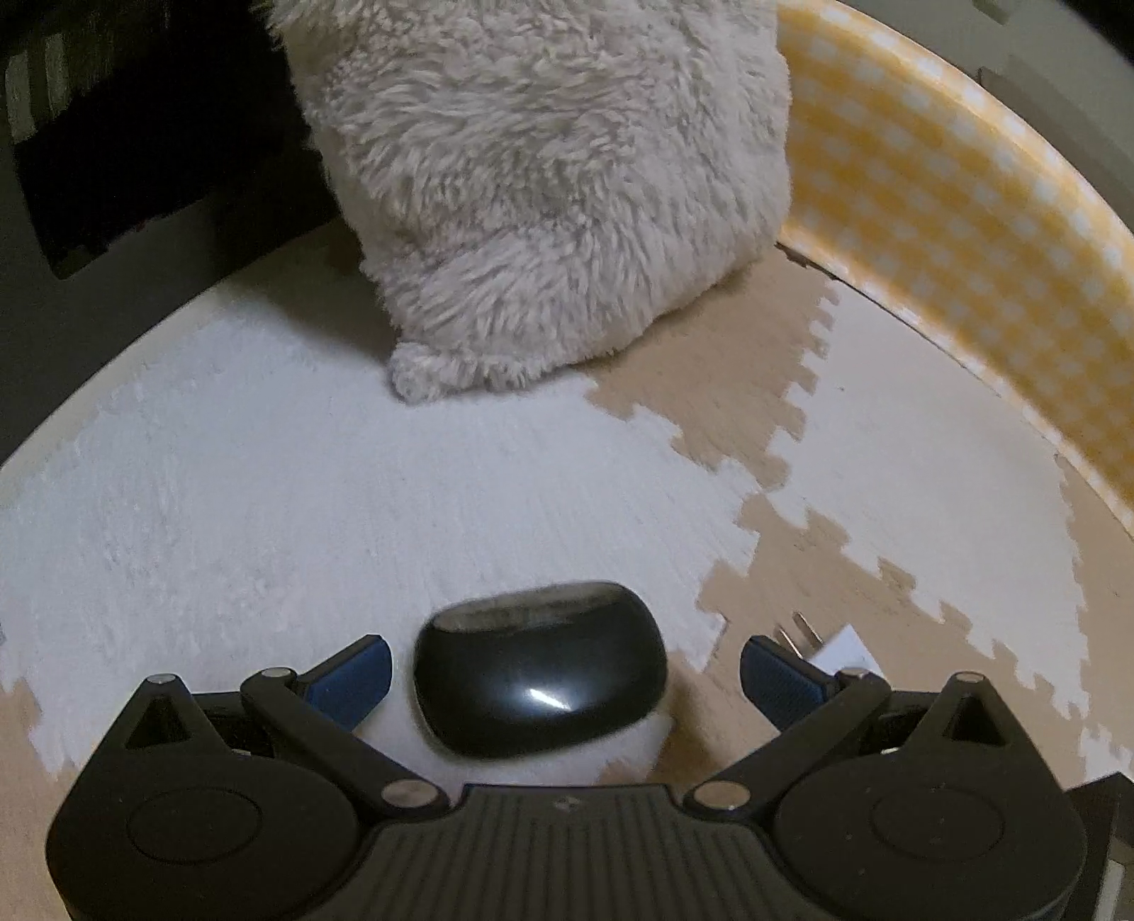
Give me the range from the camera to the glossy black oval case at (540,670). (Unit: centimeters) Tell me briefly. Along the camera's viewing axis, the glossy black oval case at (540,670) is 14.7 centimeters out.
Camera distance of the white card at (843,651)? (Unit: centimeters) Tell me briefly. The camera is separated from the white card at (843,651) by 17.2 centimeters.
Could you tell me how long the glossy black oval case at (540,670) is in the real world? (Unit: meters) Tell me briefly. End to end, the glossy black oval case at (540,670) spans about 0.078 meters.
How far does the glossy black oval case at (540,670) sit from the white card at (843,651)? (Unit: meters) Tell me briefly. The white card at (843,651) and the glossy black oval case at (540,670) are 0.113 meters apart.
